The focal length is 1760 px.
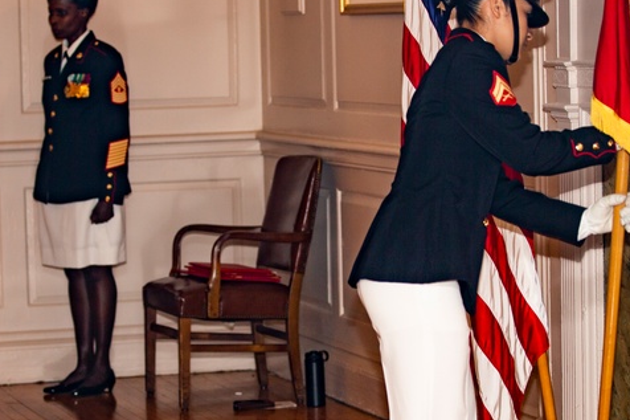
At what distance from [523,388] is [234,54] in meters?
4.23

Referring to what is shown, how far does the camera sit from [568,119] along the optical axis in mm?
5511

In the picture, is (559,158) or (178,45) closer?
(559,158)

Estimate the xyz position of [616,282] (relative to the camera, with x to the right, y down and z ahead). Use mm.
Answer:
(773, 187, 4524)

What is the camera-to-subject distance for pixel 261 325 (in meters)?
8.13

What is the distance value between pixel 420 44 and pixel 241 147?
3.51 m

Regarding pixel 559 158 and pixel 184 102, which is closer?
pixel 559 158

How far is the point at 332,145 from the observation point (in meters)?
7.87

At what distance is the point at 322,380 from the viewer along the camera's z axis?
308 inches

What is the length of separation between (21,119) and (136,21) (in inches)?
29.4

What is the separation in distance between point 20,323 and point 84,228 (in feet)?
2.76

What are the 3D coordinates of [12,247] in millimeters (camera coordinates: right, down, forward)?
(-1481, 181, 8572)

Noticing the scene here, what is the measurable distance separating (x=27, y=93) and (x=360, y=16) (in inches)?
71.1

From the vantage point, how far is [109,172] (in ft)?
26.1

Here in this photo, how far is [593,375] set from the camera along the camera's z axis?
551 cm

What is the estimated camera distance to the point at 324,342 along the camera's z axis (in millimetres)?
8168

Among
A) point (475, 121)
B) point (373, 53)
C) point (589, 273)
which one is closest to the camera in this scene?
point (475, 121)

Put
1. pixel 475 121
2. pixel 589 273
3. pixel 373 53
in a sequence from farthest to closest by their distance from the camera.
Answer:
pixel 373 53 → pixel 589 273 → pixel 475 121

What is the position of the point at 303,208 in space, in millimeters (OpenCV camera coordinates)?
(-51, -6, 7879)

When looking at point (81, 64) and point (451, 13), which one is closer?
point (451, 13)

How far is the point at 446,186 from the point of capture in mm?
4292

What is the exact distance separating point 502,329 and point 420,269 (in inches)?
26.6

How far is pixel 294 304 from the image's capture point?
25.6ft
